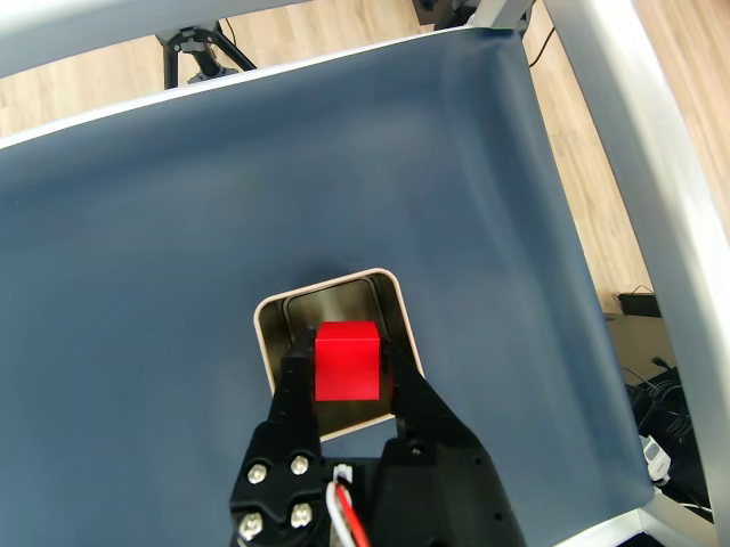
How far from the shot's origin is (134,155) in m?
0.205

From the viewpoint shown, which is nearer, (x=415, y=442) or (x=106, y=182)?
(x=415, y=442)

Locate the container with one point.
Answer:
(394, 309)

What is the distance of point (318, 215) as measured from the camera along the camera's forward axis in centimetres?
21.3

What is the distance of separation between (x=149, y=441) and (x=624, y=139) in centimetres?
32.9

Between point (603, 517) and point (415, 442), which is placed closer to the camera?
point (415, 442)

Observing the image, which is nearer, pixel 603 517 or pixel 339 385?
pixel 339 385

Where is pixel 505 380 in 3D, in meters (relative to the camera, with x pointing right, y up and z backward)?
(0.109, -0.079, -0.206)

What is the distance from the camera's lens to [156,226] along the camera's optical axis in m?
0.201

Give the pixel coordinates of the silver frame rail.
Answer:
(638,171)

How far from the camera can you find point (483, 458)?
77 millimetres

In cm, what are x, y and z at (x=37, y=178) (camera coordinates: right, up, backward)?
(-23.0, 6.9, -19.7)

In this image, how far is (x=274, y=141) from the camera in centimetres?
21.7

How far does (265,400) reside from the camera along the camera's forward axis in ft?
0.622

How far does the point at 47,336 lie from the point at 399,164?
0.276 meters

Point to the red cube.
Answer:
(346, 360)

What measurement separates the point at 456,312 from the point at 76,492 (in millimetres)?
277

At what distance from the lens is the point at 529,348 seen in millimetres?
211

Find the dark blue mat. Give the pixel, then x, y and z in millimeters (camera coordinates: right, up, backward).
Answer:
(138,252), at (-154, 15, -197)

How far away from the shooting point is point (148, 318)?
0.627 feet

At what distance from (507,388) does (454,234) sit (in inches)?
4.72
